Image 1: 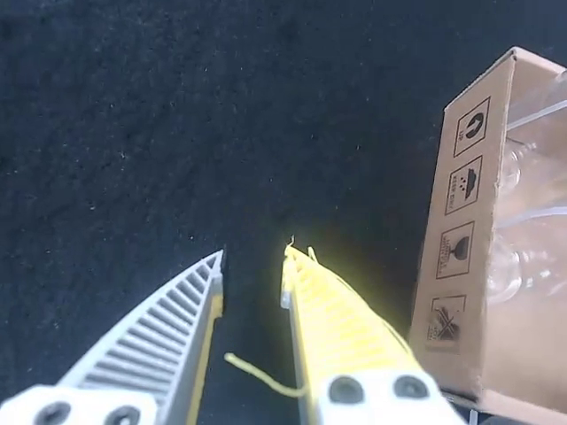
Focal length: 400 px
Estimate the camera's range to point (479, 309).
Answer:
149 mm
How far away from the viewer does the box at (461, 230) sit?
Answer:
176 mm
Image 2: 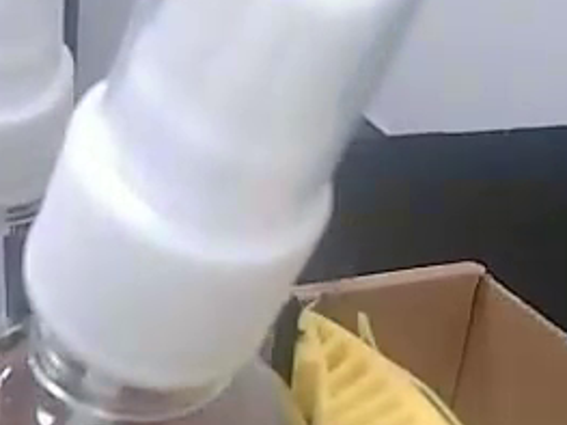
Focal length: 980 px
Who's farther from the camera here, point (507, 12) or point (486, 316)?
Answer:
point (507, 12)
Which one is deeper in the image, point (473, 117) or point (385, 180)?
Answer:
point (473, 117)
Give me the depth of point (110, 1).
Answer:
1900 mm
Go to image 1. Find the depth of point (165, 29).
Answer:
211 mm
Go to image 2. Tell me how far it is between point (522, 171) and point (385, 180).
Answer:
70 mm
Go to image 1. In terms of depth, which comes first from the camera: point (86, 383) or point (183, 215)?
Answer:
point (86, 383)
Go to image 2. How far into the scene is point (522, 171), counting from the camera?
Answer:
465 mm
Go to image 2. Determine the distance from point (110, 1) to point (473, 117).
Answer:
961 mm
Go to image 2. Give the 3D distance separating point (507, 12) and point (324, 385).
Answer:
1049 mm
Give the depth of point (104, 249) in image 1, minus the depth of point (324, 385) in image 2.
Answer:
59 mm
